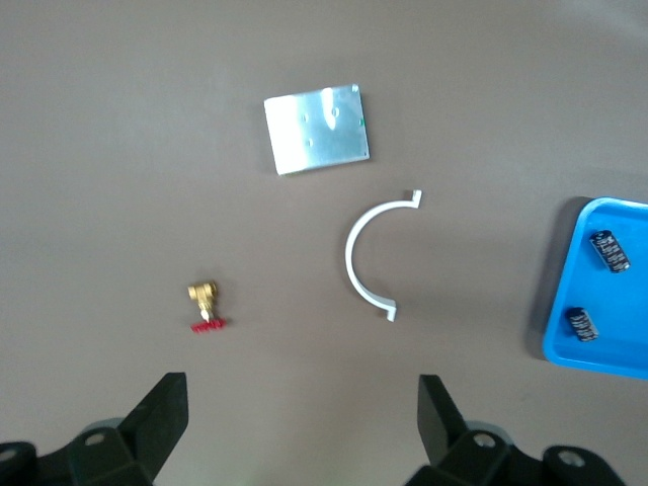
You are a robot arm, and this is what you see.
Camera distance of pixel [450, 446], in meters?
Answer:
0.113
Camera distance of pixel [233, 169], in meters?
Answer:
0.582
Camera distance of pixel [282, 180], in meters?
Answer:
0.585
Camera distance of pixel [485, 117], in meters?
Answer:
0.568
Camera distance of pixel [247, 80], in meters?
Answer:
0.560
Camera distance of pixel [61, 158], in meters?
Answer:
0.580
